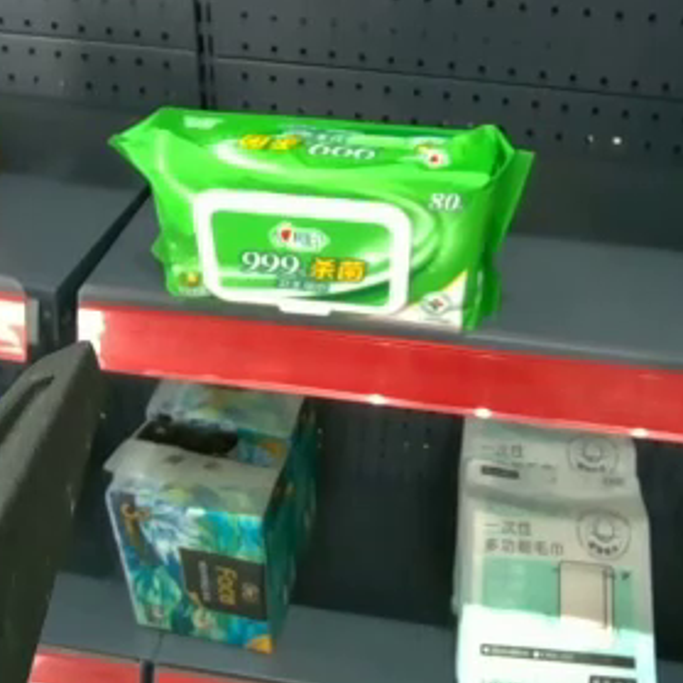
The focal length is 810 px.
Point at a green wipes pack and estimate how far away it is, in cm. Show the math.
Pixel: (331, 216)
Endpoints: (158, 209), (506, 228)
Span in pixels = sqrt((506 - 158)**2 + (228 - 209)**2) = 349 px
True span ~ 18.6 cm
Depth = focal length * true span / span in pixels = 810 * 18.6 / 349 = 43.2 cm
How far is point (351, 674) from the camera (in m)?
0.71
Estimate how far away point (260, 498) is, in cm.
62.7
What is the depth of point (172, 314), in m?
0.46
